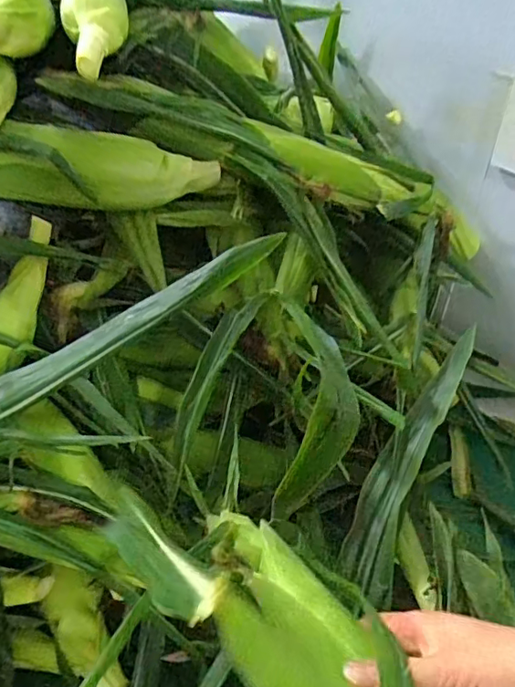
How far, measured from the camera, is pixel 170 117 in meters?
0.52

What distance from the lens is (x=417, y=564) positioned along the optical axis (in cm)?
47.0

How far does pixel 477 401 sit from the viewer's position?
2.301ft

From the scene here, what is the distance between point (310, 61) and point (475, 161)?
216mm

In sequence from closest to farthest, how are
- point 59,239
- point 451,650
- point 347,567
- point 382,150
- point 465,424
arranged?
point 451,650, point 347,567, point 59,239, point 382,150, point 465,424

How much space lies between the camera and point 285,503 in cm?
43.9

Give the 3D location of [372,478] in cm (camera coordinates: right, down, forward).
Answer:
(10.4, 12.3, 49.3)

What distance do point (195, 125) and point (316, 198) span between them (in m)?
0.14

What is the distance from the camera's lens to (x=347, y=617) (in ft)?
1.05

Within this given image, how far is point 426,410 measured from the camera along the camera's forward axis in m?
0.52

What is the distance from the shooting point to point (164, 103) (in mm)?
531

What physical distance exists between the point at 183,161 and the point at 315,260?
0.514 feet

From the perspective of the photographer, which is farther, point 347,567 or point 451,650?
point 347,567

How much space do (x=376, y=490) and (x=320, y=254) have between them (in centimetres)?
22.6

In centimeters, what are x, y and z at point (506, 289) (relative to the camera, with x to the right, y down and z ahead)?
(30.4, -6.5, 67.1)

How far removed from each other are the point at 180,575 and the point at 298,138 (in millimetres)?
475

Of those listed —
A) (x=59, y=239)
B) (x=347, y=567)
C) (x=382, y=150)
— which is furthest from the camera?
(x=382, y=150)

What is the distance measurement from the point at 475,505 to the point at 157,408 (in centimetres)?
36.3

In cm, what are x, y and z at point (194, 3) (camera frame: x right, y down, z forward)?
(-6.6, -35.8, 59.2)

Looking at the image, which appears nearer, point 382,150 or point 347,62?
point 382,150

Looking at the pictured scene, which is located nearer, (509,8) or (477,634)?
(477,634)

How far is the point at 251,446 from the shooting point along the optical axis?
1.795 ft

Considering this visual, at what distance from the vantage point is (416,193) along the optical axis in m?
0.58
